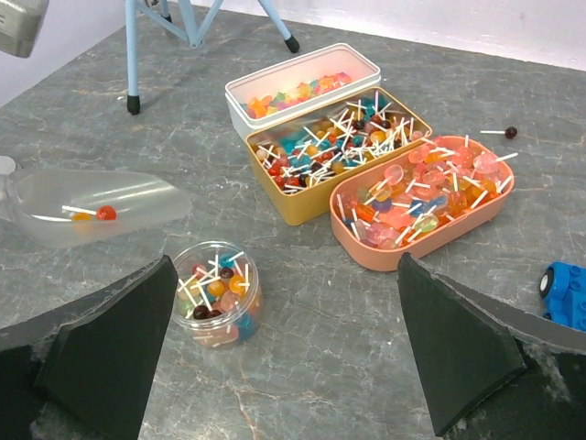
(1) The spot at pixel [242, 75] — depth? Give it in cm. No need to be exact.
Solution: The depth of the spot at pixel [242, 75] is 64 cm.
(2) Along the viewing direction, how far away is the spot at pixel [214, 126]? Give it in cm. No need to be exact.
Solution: From the viewpoint of this photo, the spot at pixel [214, 126] is 56 cm away.
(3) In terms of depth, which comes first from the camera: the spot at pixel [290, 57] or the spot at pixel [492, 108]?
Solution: Between the spot at pixel [290, 57] and the spot at pixel [492, 108], the lens is nearest to the spot at pixel [492, 108].
